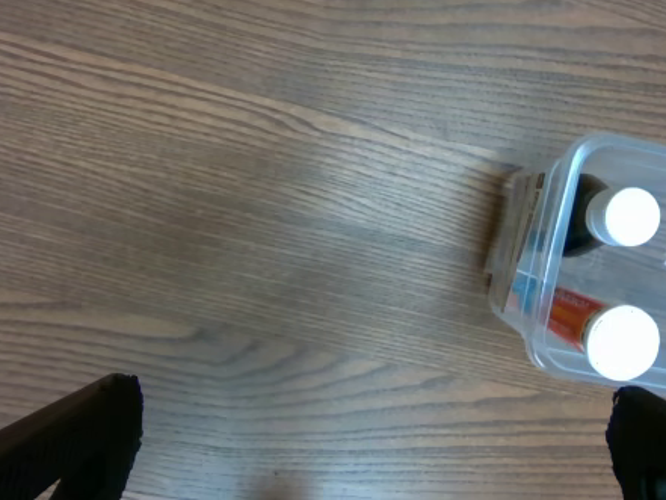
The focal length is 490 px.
Q: Is the gap between the fingertips and the white round cap at (621, 339) smaller than 340 mm?
A: yes
